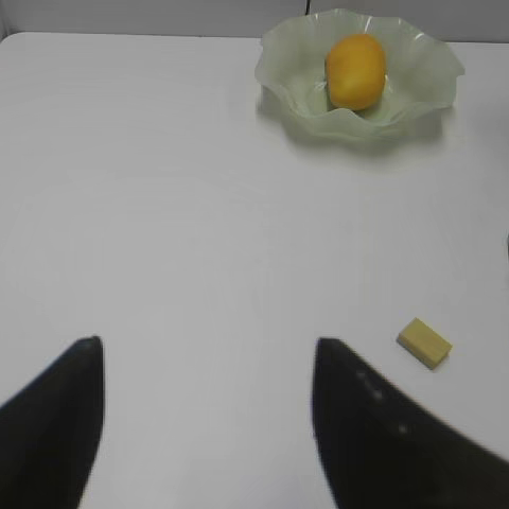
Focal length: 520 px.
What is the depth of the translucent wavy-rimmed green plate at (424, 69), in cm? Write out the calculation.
True size ≈ 19.7 cm
Edge pixels: (259, 60), (455, 91)
Size in the image = √((455 − 259)² + (91 − 60)²) = 198 px
Depth = focal length × true size / size in the image = 520 × 19.7 / 198 = 51.7 cm
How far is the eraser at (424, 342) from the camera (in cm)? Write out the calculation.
True size ≈ 2.3 cm
Edge pixels: (414, 354), (434, 331)
Size in the image = √((434 − 414)² + (354 − 331)²) = 30 px
Depth = focal length × true size / size in the image = 520 × 2.3 / 30 = 39.9 cm
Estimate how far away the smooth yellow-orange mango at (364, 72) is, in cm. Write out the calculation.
True size ≈ 6.0 cm
Edge pixels: (327, 72), (385, 72)
Size in the image = 385 − 327 = 58 px
Depth = focal length × true size / size in the image = 520 × 6.0 / 58 = 53.8 cm
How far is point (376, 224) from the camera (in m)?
0.469
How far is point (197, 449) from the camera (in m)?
0.342
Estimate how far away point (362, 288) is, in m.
0.423
